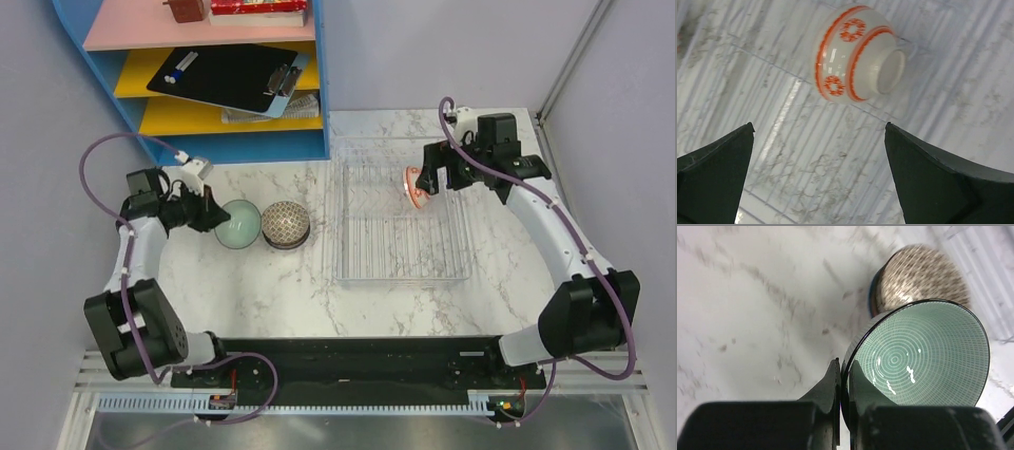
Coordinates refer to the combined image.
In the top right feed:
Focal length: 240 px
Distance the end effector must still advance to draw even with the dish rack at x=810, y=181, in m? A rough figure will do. Around 0.05 m forward.
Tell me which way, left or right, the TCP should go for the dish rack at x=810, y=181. My answer: left.
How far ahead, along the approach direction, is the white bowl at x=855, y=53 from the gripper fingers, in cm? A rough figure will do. That'd be 9 cm.
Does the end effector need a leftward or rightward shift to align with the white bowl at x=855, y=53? Right!
